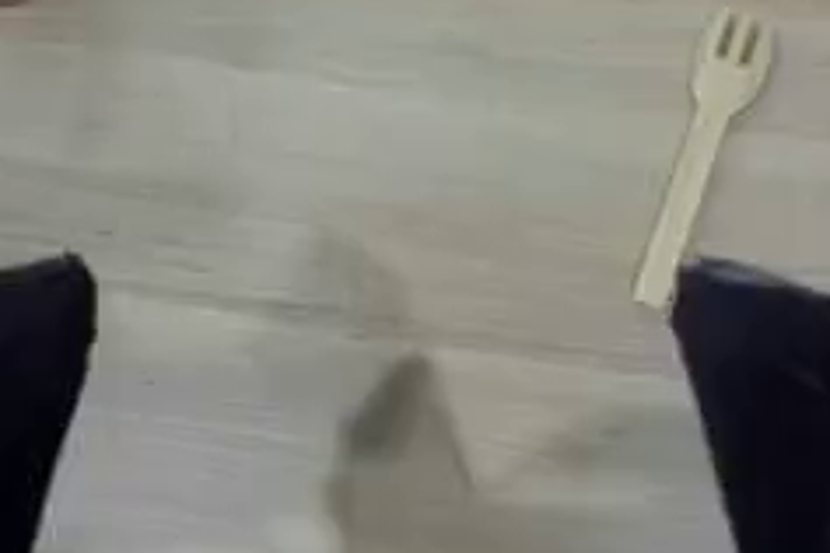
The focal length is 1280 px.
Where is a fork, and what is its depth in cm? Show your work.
Pixel: (705, 152)
Endpoints: (650, 307), (747, 15)
Apparent size = √((747 − 650)² + (307 − 15)²) = 308 px
Actual size ≈ 11.3 cm
Distance = focal length × actual size ÷ apparent size = 1280 × 11.3 ÷ 308 = 47.0 cm
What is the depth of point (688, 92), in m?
0.465
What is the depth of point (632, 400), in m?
0.445
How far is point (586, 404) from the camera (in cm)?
44.6
